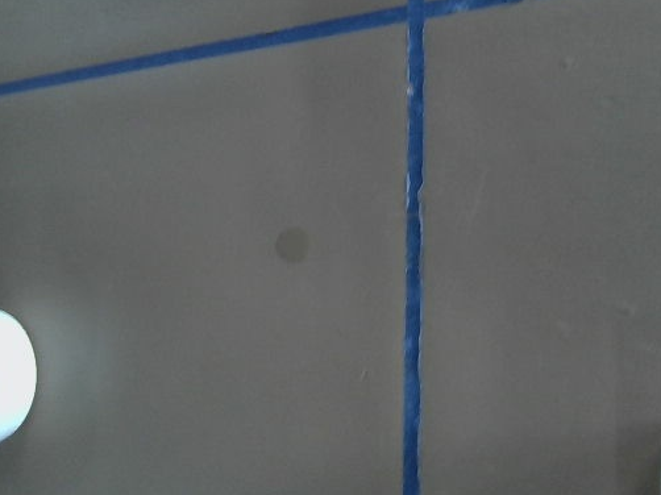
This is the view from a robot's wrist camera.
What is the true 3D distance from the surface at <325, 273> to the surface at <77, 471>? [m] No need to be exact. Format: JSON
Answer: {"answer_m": 0.24}
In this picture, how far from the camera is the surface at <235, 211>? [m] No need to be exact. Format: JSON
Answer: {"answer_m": 0.39}
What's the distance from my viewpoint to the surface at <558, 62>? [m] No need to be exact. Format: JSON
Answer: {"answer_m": 0.31}
